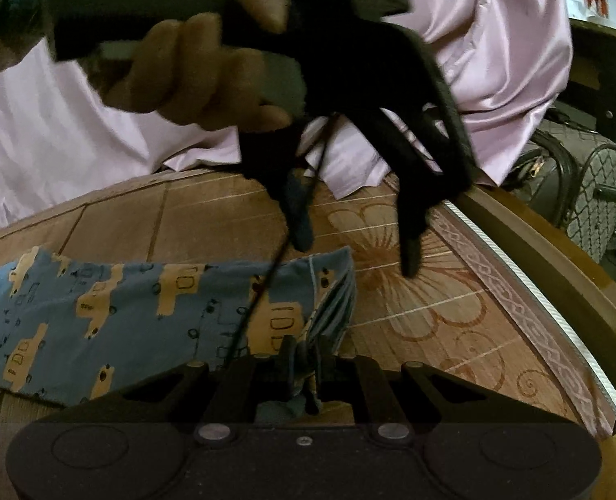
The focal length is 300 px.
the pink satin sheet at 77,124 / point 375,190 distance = 50.5 cm
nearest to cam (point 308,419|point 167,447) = point 167,447
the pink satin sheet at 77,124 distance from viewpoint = 37.7 cm
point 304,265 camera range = 25.9 cm
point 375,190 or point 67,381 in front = point 67,381
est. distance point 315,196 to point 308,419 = 29.5 cm
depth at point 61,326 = 22.8 cm
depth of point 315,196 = 40.4 cm
